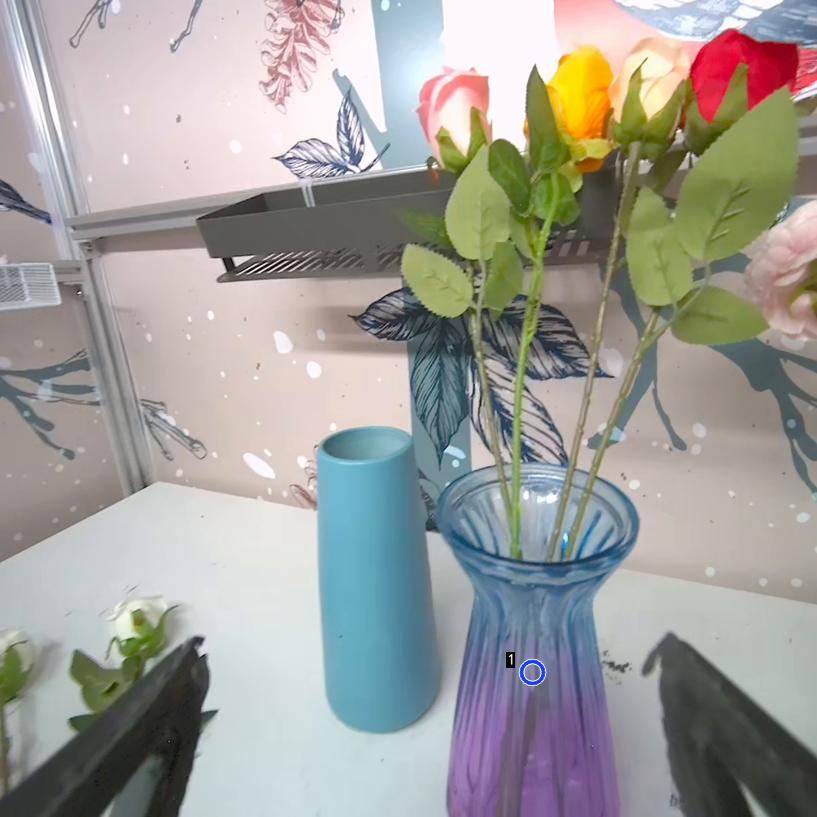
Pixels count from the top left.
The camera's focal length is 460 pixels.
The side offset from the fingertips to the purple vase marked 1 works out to 5 cm to the right.
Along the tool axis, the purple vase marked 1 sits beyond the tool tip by 8 cm.
